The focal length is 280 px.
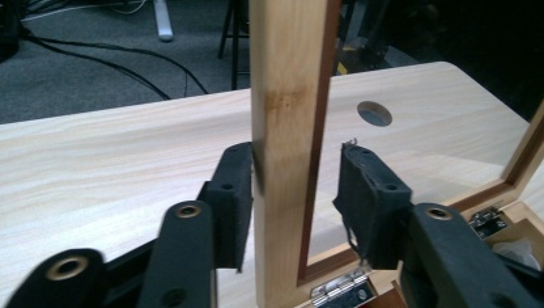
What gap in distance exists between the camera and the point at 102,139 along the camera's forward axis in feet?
0.937

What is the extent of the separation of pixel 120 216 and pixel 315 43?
0.751 feet

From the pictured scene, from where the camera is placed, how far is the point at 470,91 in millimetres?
471

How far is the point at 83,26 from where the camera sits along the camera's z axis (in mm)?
1433

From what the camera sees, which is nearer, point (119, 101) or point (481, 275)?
point (481, 275)

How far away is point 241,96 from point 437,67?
0.370 metres

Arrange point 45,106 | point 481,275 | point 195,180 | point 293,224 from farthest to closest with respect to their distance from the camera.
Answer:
1. point 45,106
2. point 195,180
3. point 293,224
4. point 481,275

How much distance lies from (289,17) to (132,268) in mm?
71

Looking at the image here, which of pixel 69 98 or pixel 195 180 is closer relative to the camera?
pixel 195 180

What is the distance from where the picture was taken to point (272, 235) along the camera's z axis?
10.7 centimetres

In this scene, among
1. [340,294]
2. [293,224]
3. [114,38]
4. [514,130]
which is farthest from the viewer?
[114,38]

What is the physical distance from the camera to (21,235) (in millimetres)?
218

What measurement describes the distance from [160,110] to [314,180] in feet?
0.890

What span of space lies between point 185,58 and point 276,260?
4.804ft

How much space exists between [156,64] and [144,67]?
2.21 inches

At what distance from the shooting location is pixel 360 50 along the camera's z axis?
59.78 inches

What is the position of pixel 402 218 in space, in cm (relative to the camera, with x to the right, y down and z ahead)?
(3.4, 1.7, 7.4)

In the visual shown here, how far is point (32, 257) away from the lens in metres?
0.209

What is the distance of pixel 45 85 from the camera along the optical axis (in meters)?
1.146

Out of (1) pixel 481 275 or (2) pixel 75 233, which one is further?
(2) pixel 75 233

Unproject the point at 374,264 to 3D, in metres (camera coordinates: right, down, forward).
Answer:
(0.029, 0.031, 0.079)

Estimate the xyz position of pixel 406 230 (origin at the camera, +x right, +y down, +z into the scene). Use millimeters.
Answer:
(34, 19, 72)

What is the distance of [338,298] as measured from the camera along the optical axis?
0.158m
